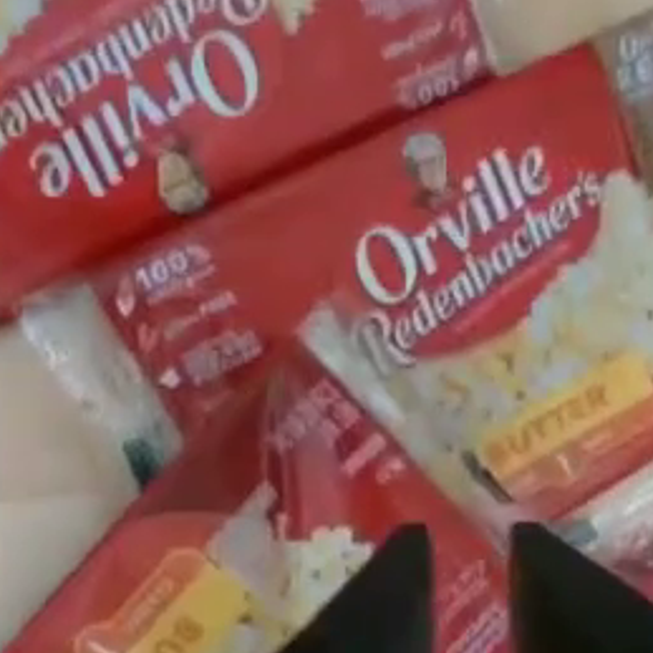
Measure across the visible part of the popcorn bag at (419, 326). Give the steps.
Real span ≈ 8.8 cm
Edge pixels: (338, 156), (499, 495)
Span in the image = √((499 − 338)² + (495 − 156)²) = 375 px
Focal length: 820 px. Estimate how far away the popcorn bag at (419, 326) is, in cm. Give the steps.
Distance from the camera = focal length × real span ÷ span in the image = 820 × 8.8 ÷ 375 = 19.2 cm
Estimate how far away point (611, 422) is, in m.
0.207
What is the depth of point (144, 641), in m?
0.173
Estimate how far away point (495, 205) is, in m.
0.192
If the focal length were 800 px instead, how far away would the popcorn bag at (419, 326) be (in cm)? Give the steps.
Distance from the camera = focal length × real span ÷ span in the image = 800 × 8.8 ÷ 375 = 18.8 cm
